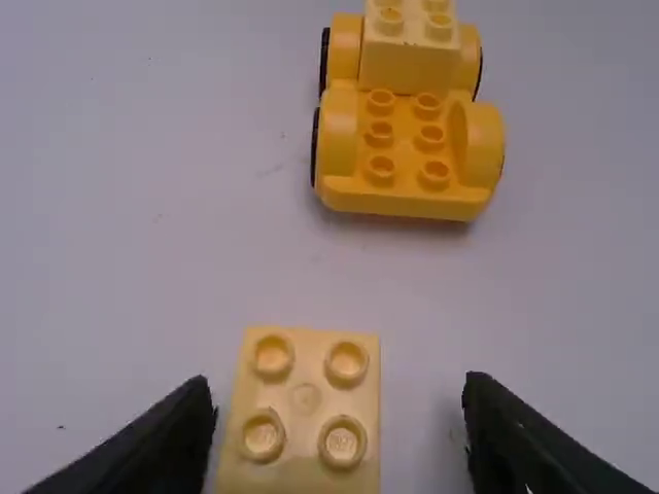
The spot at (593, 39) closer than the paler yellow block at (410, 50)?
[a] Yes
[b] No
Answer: [b] No
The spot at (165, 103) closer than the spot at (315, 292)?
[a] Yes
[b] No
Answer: [b] No
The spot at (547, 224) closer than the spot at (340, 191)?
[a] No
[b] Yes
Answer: [a] No
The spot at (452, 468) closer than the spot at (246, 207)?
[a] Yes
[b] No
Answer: [a] Yes
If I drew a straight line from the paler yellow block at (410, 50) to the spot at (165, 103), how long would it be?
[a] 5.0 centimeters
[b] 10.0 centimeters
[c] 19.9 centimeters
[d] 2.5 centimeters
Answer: [b] 10.0 centimeters
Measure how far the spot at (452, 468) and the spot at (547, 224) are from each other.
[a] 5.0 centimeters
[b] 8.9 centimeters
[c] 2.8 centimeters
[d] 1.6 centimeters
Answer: [b] 8.9 centimeters
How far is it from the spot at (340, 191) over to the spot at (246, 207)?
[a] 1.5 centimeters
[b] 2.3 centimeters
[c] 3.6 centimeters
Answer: [c] 3.6 centimeters
